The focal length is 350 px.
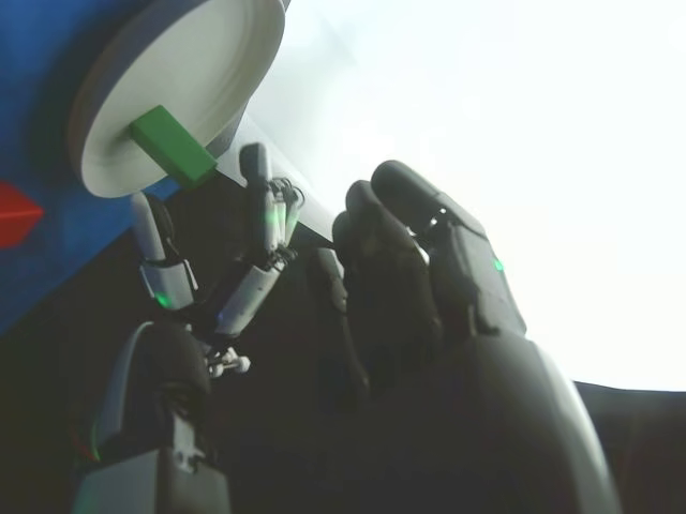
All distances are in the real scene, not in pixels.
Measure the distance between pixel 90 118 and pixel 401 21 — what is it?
33.7 cm

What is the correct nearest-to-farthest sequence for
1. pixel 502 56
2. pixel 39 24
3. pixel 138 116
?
pixel 39 24 → pixel 138 116 → pixel 502 56

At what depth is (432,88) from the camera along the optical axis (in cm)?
43.8

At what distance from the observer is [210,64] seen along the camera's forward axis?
0.309 metres

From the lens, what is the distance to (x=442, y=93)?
0.439 m

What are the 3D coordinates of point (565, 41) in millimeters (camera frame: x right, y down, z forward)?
(207, -243, 363)

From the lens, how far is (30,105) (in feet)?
0.608

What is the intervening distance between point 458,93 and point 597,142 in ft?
0.592

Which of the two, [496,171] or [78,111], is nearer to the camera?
[78,111]

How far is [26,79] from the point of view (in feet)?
0.562

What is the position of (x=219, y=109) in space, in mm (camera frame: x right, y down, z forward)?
(-148, -165, 354)

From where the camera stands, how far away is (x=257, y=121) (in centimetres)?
55.0

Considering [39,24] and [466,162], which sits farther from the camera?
[466,162]

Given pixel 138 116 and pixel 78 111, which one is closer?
pixel 78 111

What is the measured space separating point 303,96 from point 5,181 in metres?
0.367

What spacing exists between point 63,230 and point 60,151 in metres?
0.117

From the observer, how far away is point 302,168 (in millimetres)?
594

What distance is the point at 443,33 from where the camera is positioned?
1.278ft

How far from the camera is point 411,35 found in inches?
15.73

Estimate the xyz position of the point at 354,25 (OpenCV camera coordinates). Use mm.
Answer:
(-15, -287, 405)

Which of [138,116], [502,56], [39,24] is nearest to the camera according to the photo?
[39,24]

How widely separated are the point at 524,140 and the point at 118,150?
0.444 meters

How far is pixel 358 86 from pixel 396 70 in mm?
55
